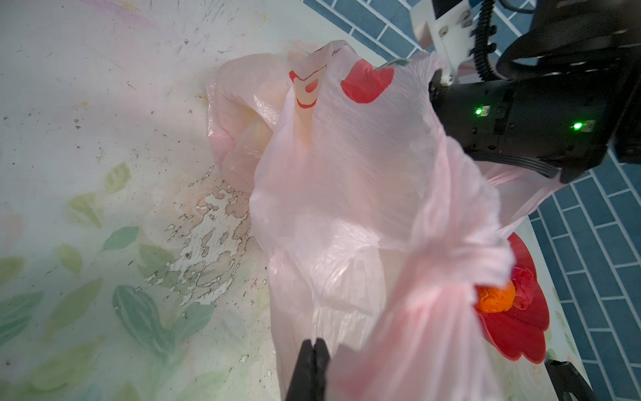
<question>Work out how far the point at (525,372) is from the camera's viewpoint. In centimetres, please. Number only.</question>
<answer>39.5</answer>
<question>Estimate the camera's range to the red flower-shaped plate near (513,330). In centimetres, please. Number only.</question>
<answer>37.4</answer>
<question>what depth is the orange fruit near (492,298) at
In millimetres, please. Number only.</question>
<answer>326</answer>
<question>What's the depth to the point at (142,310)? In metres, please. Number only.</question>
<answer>0.182</answer>
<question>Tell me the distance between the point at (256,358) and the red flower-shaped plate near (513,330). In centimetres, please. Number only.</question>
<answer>42.6</answer>
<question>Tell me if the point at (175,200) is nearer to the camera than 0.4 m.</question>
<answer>Yes</answer>
